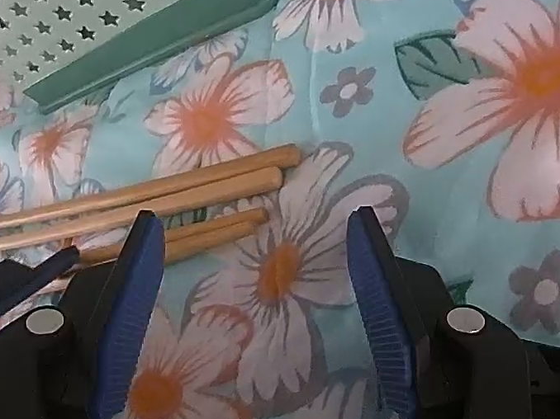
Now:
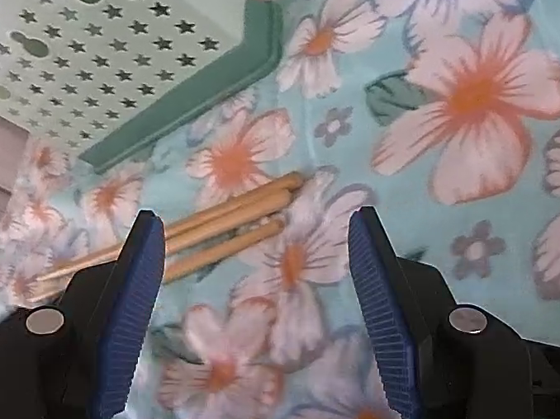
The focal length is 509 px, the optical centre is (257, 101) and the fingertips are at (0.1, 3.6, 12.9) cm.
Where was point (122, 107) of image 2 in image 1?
[79, 37]
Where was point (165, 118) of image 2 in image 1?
[129, 56]
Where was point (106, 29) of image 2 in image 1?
out of view
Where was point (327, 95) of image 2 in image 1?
[342, 49]
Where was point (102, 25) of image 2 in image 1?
out of view
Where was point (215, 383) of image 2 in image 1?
[158, 410]
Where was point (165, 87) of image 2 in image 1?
[133, 18]
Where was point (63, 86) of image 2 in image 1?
[11, 5]
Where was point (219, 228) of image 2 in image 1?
[180, 205]
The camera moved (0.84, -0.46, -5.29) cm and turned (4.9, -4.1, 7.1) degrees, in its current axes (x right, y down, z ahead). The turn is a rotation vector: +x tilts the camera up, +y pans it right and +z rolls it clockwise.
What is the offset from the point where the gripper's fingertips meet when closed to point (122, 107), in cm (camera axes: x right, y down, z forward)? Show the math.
Match in image 1: (79, 37)
Lens distortion: small
Corrected for the turn = (79, 37) rotated by (-4.9, 4.1, -7.1) degrees = (116, 101)
Disparity in x = 116 - 122 = -6 px, too small to triangulate
Depth by eye ~ 30.8 cm
Right of the camera ~ -8.4 cm
Down from the camera ~ 0.4 cm
From the fingertips = (right, down, depth) - fingertips = (-8.4, 0.4, 30.8) - (0.1, 3.6, 12.9) = (-8.5, -3.2, 17.9) cm
Would closing now pinch that exact spot? no
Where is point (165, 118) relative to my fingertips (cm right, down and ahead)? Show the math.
Match in image 1: (129, 56)
Lens distortion: small
Corrected for the turn = (129, 56) rotated by (-4.9, 4.1, -7.1) degrees = (166, 114)
Disparity in y = 114 - 118 = -4 px, too small to triangulate
Depth by eye ~ 30.9 cm
Right of the camera = (x - centre x) * depth / focal length = (165 - 257) * 30.9 / 509 = -5.6 cm
Down from the camera = (y - centre y) * depth / focal length = (118 - 101) * 30.9 / 509 = 1.0 cm
From the fingertips = (right, down, depth) - fingertips = (-5.6, 1.0, 30.9) - (0.1, 3.6, 12.9) = (-5.7, -2.6, 18.0) cm
Would closing now pinch that exact spot? no
